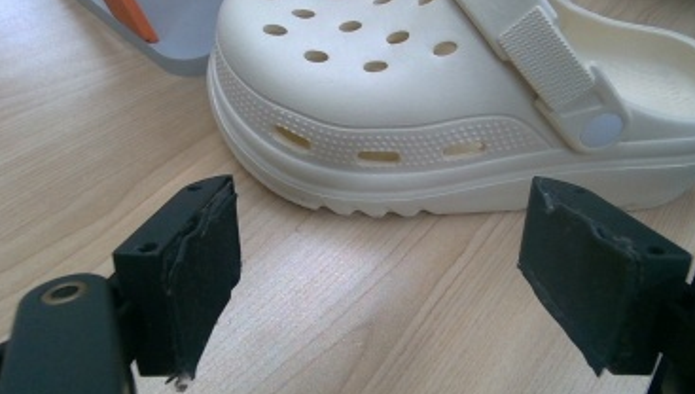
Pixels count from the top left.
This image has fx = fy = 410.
In terms of distance to the camera, which is greater: the surface at [269, 165] or the surface at [88, 315]?
a) the surface at [88, 315] b) the surface at [269, 165]
Answer: b)
In terms of distance to the camera, which is greater: the surface at [332, 205] or the surface at [80, 120]?
a) the surface at [80, 120] b) the surface at [332, 205]
Answer: a)
Tell me the distance from the viewpoint to the surface at [313, 65].
a) 113.7 cm b) 16.7 cm c) 31.6 cm d) 59.9 cm
Answer: b)
What's the camera's distance to the surface at [466, 362]?
a) 7.7 cm b) 33.6 cm c) 16.1 cm d) 70.0 cm
Answer: c)
